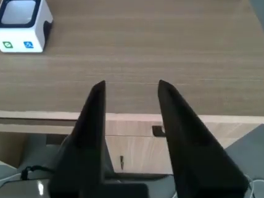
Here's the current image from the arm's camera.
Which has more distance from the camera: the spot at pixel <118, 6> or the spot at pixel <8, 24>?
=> The spot at pixel <118, 6> is more distant.
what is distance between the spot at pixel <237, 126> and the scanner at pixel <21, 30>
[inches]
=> My estimate is 19.7 inches.
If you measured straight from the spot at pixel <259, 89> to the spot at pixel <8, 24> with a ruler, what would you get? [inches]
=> Just about 20.2 inches.
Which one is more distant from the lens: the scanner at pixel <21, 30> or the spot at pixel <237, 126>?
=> The spot at pixel <237, 126>.
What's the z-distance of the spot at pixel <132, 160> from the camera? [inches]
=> Close to 29.8 inches.
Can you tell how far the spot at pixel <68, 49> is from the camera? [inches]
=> Roughly 17.1 inches.
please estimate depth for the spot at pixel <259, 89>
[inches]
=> Looks like 16.2 inches.
